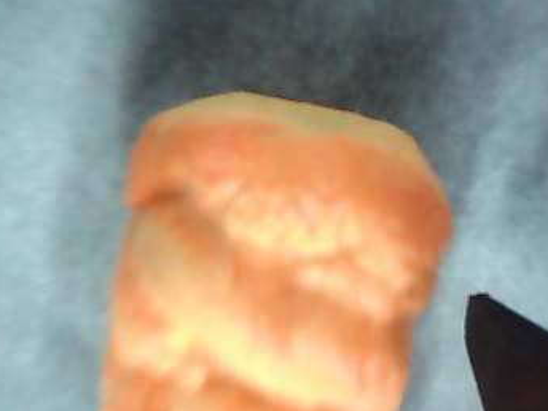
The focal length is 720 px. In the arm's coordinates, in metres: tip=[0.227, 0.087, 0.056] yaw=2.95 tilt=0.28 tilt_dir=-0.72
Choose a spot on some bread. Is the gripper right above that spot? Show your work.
Bread: pixel (265, 309)
Where the gripper would land: (227, 320)
Offset right in the image ≈ 0.009 m
Offset up in the image ≈ 0.010 m
Image right, in the arm's axes = (cos(yaw), sin(yaw)) = (cos(2.95), sin(2.95)) = (-0.982, 0.190)
Image up, in the arm's axes = (-sin(yaw), cos(yaw)) = (-0.190, -0.982)
Move = offset right × image right + offset up × image up = 0.009 × (-0.982, 0.190) + 0.010 × (-0.190, -0.982) = (-0.011, -0.008) m
Target = tip + move = (0.227, 0.087) + (-0.011, -0.008) = (0.216, 0.079) m
Length of the move = √((-0.011)² + (-0.008)²) = 0.014 m
Lined up (within 0.02 m)? 0.014 < 0.02, so yes
